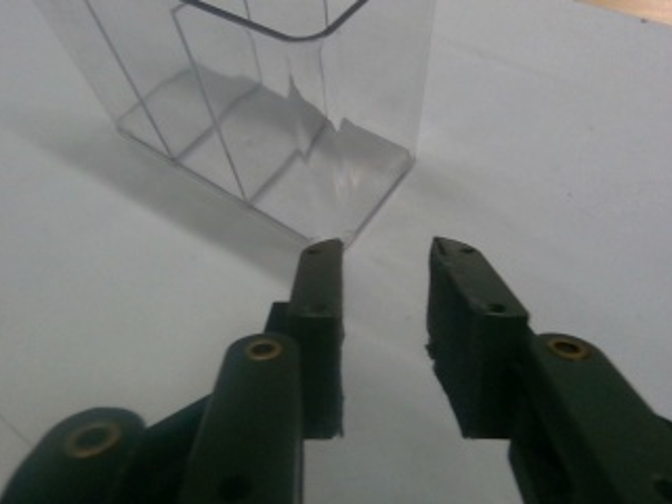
- d(pixel (1, 261), pixel (255, 160)) (mm): 112
- depth of pixel (47, 418) (mm): 145
- distance to pixel (633, 227) minus distance to pixel (307, 127) (mm): 44
- closer: pixel (255, 160) or pixel (349, 55): pixel (349, 55)
- pixel (1, 261) depth (mm): 178
- pixel (227, 276) distance to camera (mm): 168
